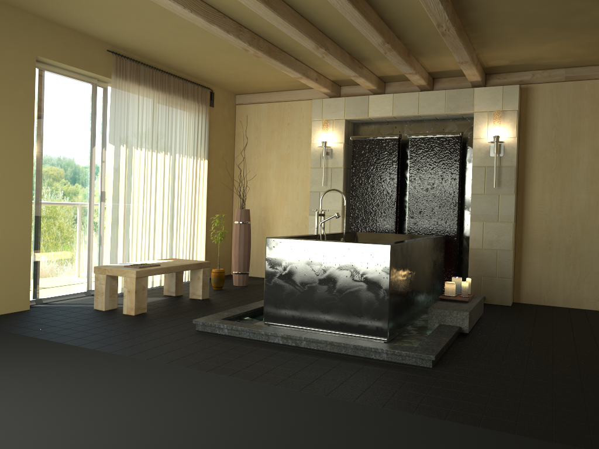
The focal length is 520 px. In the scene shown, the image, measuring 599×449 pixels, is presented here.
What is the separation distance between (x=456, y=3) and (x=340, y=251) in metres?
2.16

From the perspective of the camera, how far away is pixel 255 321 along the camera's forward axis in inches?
175

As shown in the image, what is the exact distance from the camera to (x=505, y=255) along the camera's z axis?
5.71 meters

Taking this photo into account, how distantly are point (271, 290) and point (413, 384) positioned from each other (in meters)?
1.61

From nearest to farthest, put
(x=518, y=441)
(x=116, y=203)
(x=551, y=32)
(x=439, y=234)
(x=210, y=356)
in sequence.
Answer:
(x=518, y=441), (x=210, y=356), (x=551, y=32), (x=116, y=203), (x=439, y=234)

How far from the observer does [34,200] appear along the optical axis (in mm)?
4922

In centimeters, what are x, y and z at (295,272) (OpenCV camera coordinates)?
(-4, 45, 418)

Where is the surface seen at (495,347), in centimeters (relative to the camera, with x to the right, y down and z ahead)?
(147, 98, 389)

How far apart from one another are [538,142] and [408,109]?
1506 millimetres

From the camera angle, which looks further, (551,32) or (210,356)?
(551,32)

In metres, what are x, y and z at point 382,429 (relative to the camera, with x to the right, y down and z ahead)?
(0.38, 0.97, 2.36)

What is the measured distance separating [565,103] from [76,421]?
566 cm

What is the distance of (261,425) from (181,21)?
369 centimetres

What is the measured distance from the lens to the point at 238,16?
178 inches

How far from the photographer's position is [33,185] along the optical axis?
491cm

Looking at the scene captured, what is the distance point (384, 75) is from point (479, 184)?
175cm

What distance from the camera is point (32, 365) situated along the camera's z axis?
313 cm

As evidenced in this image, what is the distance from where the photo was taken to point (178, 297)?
5.58 m

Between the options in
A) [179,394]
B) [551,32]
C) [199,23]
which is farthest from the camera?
[551,32]

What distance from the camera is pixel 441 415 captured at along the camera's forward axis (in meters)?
2.54

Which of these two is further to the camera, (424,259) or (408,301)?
(424,259)

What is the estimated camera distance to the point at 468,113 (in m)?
5.91

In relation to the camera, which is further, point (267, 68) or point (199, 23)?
point (267, 68)
